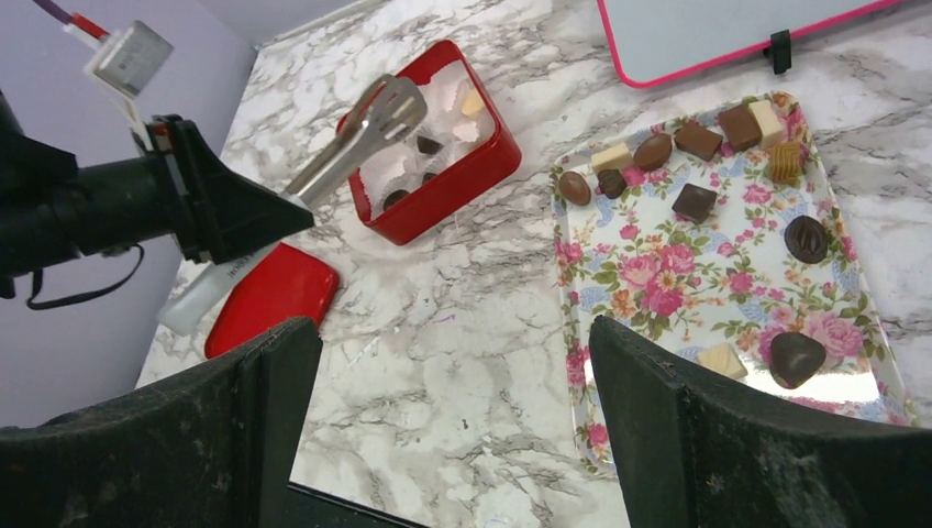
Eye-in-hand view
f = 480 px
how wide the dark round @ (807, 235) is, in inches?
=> Maybe 1.3 in.
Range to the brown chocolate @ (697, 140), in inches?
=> 16.1 in from the camera.
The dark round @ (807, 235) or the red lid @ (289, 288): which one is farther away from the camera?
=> The red lid is the farther one.
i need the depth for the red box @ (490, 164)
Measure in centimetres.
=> It's 49.3 cm away.
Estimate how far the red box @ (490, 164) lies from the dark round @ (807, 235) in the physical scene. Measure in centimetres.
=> They're about 28.2 cm apart.
